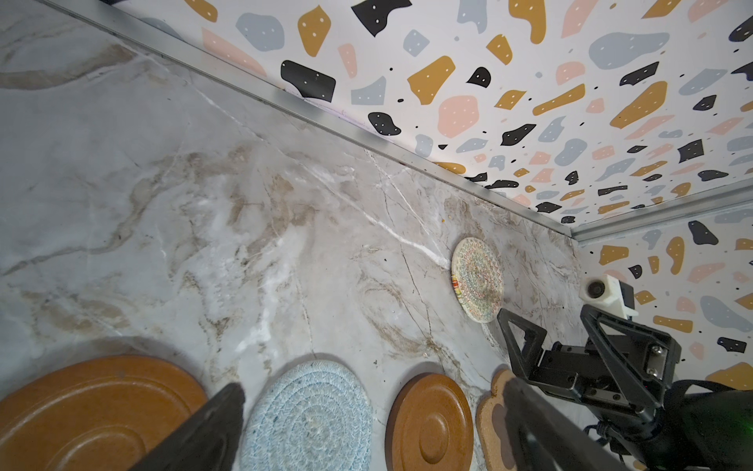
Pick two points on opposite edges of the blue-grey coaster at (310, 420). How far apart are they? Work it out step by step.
True size ~ 10.0 cm
Edge pixels: (250, 415), (371, 415)
Size in the image = 371 - 250 = 121 px
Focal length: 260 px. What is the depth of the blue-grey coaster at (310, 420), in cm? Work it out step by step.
Depth = focal length * true size / size in the image = 260 * 10.0 / 121 = 21.5 cm
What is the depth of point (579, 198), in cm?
50.0
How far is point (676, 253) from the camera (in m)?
0.504
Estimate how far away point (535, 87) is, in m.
0.284
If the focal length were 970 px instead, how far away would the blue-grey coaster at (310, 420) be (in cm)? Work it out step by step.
Depth = focal length * true size / size in the image = 970 * 10.0 / 121 = 80.2 cm
